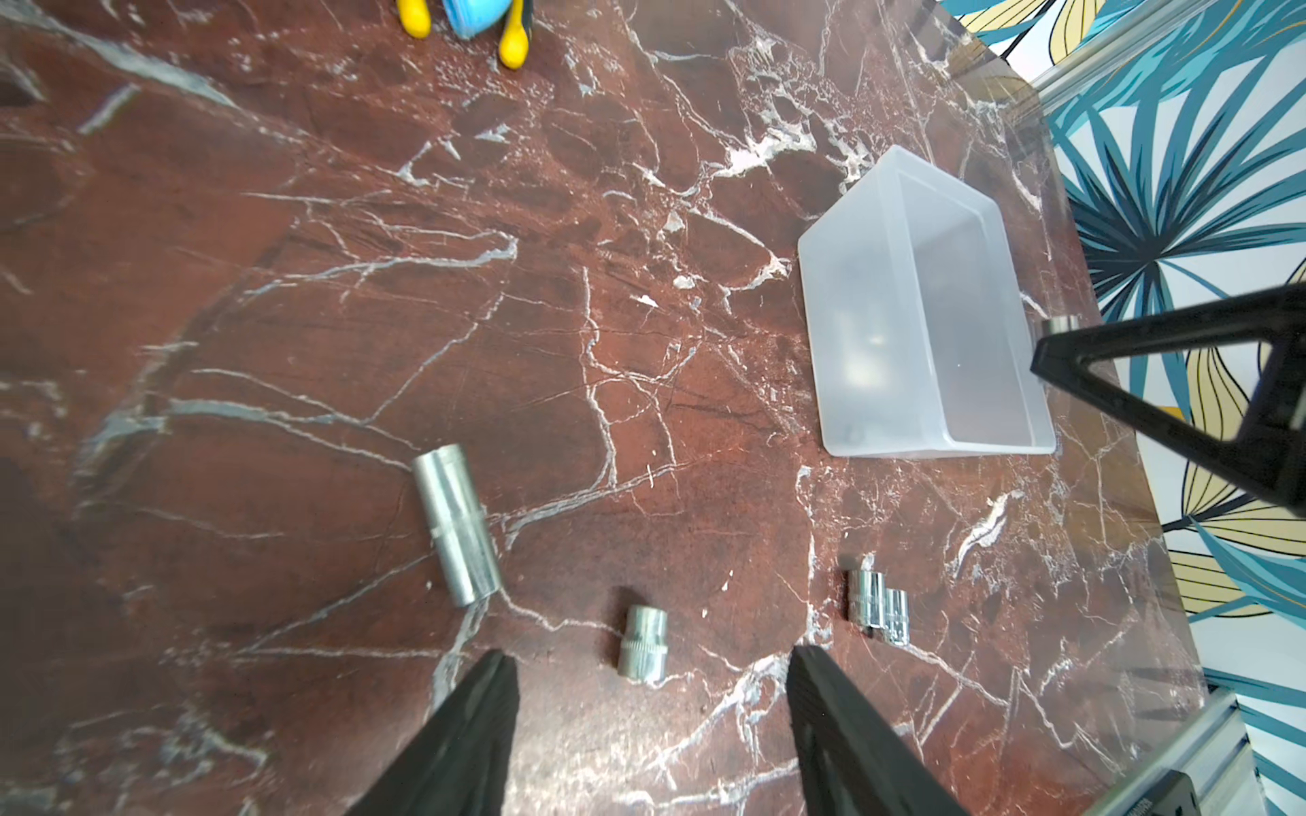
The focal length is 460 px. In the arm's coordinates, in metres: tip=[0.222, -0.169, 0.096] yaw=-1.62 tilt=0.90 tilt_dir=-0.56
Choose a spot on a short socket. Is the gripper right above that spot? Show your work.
Short socket: pixel (641, 664)
Where the gripper would land: (527, 615)
Error right in the picture ≈ 0.039 m
Error up in the picture ≈ -0.017 m
Picture right, in the arm's axes = (cos(yaw), sin(yaw)) = (cos(-1.62), sin(-1.62)) = (-0.049, -0.999)
Picture up, in the arm's axes = (-sin(yaw), cos(yaw)) = (0.999, -0.049)
Move = error right × picture right + error up × picture up = 0.039 × (-0.049, -0.999) + (-0.017) × (0.999, -0.049) = (-0.019, -0.038) m
Goal = tip + move = (0.222, -0.169) + (-0.019, -0.038) = (0.203, -0.207) m
Distance to move = √((-0.019)² + (-0.038)²) = 0.042 m
Lined up (within 0.02 m)? 0.042 ≥ 0.02, so no
